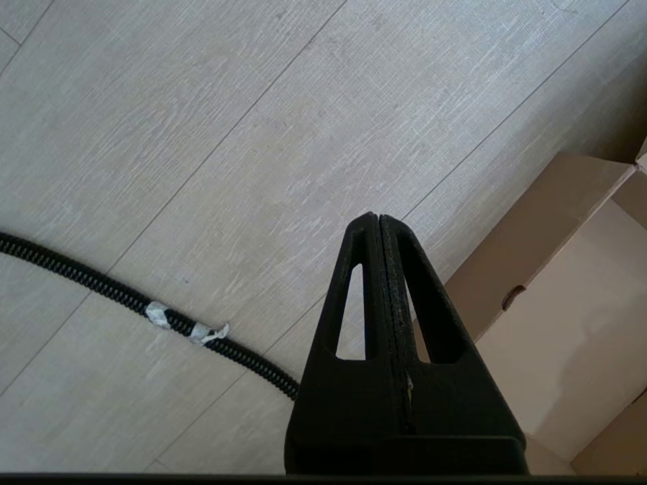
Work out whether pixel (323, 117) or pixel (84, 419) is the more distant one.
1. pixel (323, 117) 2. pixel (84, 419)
2. pixel (84, 419)
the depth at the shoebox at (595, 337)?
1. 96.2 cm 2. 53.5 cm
2. 53.5 cm
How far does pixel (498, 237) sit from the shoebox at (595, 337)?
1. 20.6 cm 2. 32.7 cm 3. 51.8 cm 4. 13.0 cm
1. 20.6 cm
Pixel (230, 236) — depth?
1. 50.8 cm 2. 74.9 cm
1. 50.8 cm
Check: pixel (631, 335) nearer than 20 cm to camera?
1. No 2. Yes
1. No
